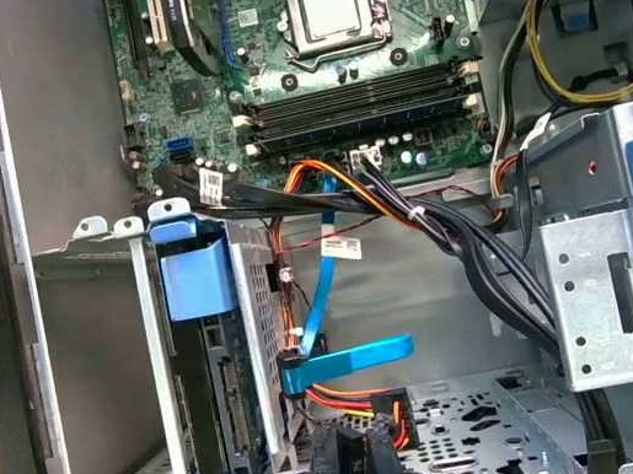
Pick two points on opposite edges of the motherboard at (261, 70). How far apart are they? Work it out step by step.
True size ≈ 24.4 cm
Opposite edges: (118, 74), (479, 64)
Size in the image = √((479 − 118)² + (74 − 64)²) = 361 px
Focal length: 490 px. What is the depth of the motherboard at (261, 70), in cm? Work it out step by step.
Distance = focal length × true size / size in the image = 490 × 24.4 / 361 = 33.1 cm
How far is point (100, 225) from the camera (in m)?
0.194
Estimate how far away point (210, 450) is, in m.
0.195
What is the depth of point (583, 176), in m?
0.207
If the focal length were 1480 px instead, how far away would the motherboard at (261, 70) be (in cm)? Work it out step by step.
Distance = focal length × true size / size in the image = 1480 × 24.4 / 361 = 100.0 cm
